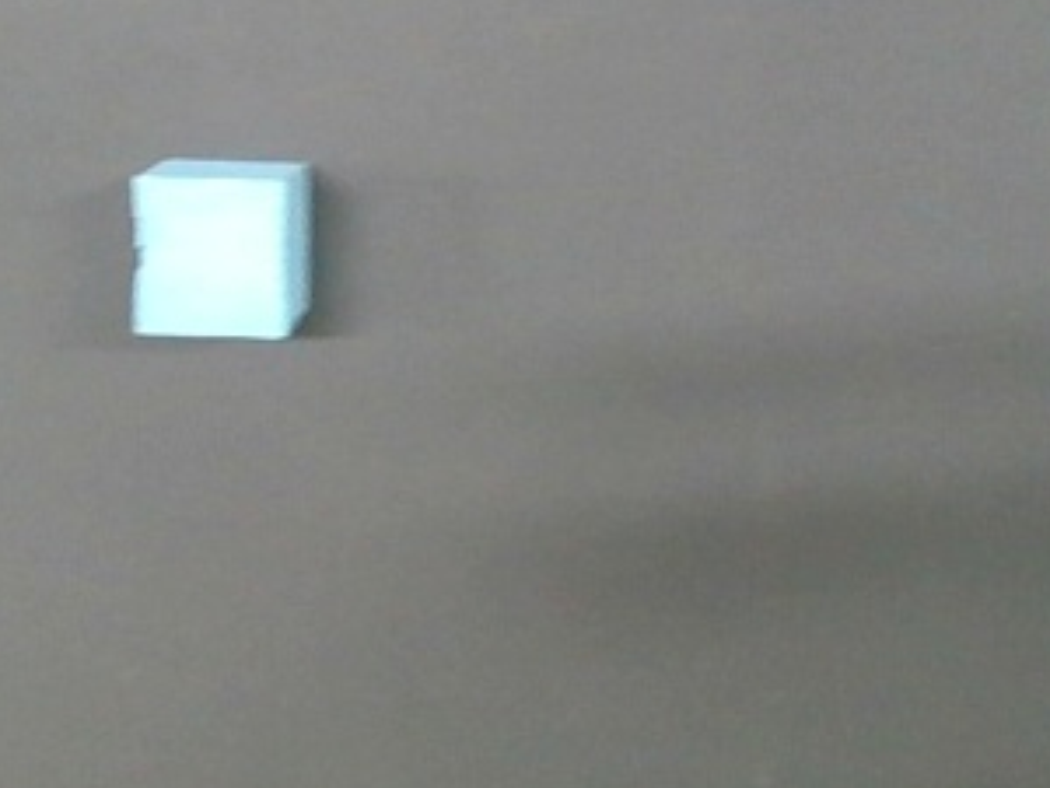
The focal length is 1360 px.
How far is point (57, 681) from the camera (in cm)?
63.7
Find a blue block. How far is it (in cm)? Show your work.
Position in the image: (222, 229)
Endpoints: (220, 162), (220, 337)
Size in the image = 337 - 162 = 175 px
Actual size: about 6.7 cm
Depth = focal length * actual size / size in the image = 1360 * 6.7 / 175 = 52.1 cm
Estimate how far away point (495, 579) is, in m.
0.623
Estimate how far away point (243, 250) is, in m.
0.517
